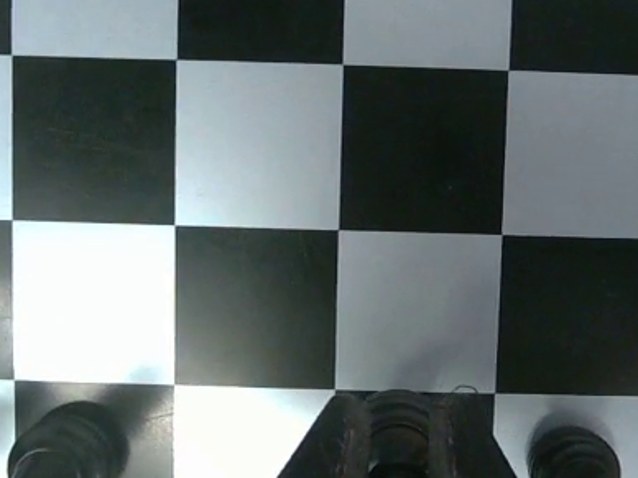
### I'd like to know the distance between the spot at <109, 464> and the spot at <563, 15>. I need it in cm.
They're about 12.3 cm apart.

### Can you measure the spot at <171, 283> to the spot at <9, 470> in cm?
Just about 4.5 cm.

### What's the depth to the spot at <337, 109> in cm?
That's 12.2 cm.

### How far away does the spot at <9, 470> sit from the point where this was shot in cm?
13.0 cm, roughly.

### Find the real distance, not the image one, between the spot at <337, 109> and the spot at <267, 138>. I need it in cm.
Straight line: 1.5 cm.

